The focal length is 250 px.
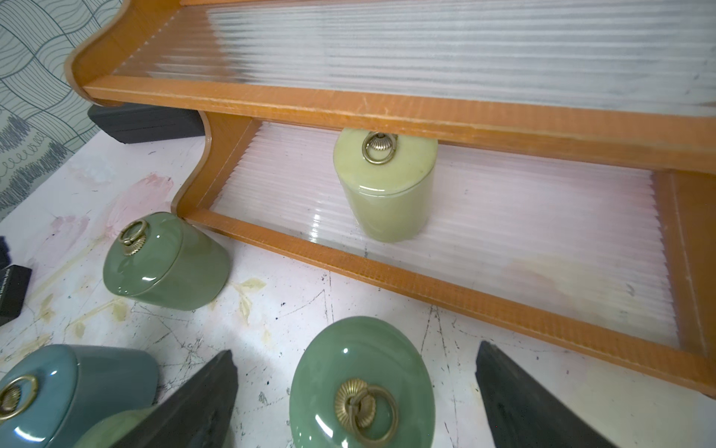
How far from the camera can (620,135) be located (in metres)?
0.094

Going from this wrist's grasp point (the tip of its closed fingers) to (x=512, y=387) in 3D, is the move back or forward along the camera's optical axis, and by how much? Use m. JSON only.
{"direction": "back", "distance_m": 0.023}

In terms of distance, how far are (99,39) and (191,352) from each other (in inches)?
10.68

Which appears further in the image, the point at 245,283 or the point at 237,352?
the point at 245,283

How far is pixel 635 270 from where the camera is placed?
208 mm

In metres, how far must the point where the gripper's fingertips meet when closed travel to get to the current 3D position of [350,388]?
0.045

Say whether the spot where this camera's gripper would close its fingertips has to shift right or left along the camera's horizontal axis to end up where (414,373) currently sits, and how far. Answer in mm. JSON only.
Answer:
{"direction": "right", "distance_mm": 32}

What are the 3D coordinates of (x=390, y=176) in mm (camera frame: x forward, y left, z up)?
(172, -25, 27)

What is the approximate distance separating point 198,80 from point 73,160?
0.477 metres

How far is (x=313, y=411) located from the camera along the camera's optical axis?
0.131m

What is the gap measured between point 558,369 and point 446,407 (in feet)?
0.293

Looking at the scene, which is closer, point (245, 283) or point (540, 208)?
point (540, 208)

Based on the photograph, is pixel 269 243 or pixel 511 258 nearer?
pixel 511 258

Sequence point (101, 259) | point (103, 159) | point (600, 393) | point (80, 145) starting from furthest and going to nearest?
point (80, 145) > point (103, 159) > point (101, 259) > point (600, 393)

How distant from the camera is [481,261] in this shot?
234 mm

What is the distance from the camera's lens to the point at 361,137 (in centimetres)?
18.3

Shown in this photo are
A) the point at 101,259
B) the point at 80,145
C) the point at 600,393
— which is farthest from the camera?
the point at 80,145

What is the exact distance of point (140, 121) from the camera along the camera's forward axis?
0.383 metres

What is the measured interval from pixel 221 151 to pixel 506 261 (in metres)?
0.352

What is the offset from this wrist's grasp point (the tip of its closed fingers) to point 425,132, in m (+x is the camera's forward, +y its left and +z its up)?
(0.024, -0.033, 0.089)

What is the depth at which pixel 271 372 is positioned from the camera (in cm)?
23.0

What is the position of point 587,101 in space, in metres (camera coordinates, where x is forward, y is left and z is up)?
(0.108, -0.101, 0.047)

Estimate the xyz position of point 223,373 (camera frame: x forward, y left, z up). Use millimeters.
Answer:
(88, 46, -51)

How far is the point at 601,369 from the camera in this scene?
186 mm

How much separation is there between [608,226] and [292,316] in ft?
0.999

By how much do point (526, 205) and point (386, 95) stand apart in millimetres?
201

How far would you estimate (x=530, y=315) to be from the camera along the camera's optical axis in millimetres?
190
